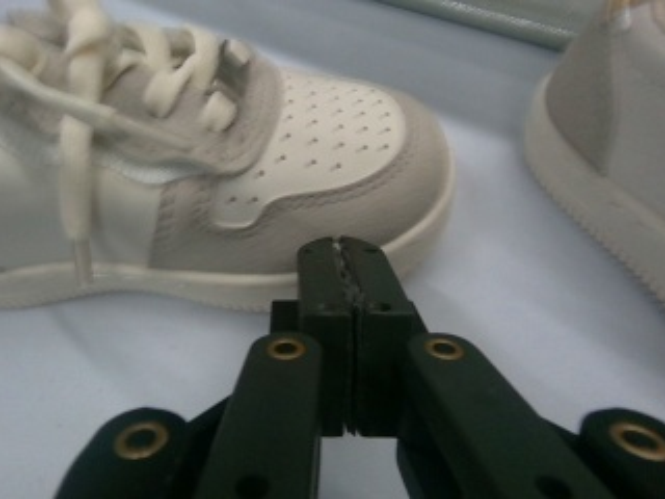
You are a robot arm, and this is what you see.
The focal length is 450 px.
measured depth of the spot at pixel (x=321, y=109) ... 5 inches
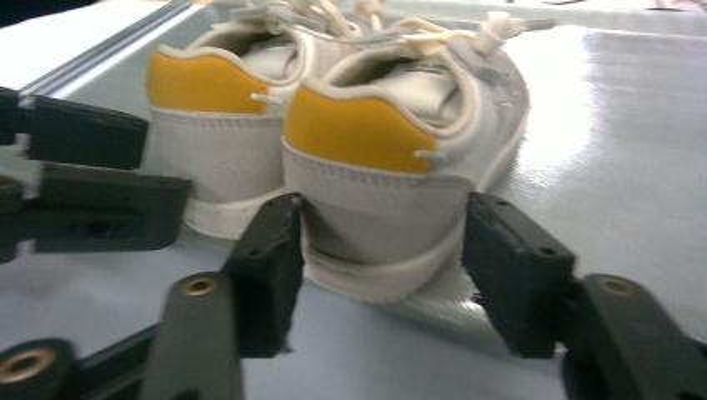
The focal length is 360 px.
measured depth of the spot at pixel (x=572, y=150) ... 7 inches
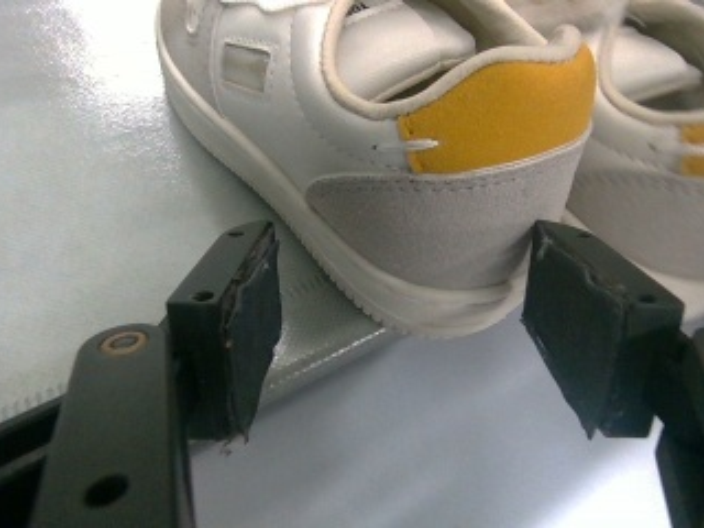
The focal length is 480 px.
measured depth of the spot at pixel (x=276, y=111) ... 4 inches
